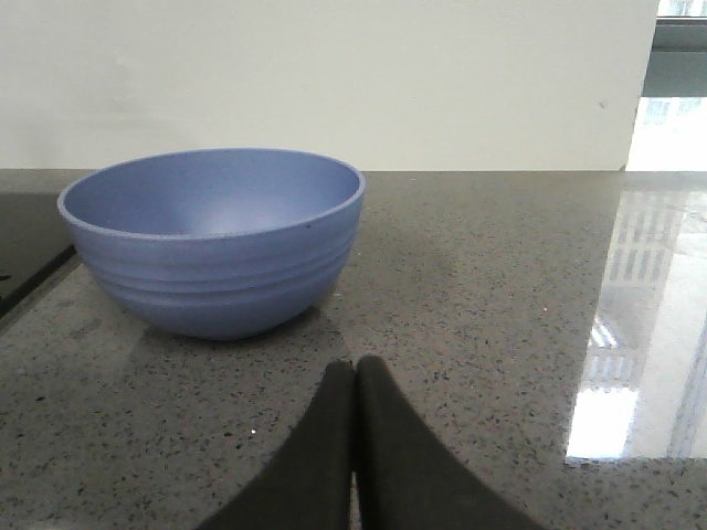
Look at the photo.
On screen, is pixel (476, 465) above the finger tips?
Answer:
No.
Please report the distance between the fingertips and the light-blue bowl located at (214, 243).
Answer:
Looks like 11.7cm.
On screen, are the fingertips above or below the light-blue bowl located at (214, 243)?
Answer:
The fingertips appear below the light-blue bowl located at (214, 243) in the shot.
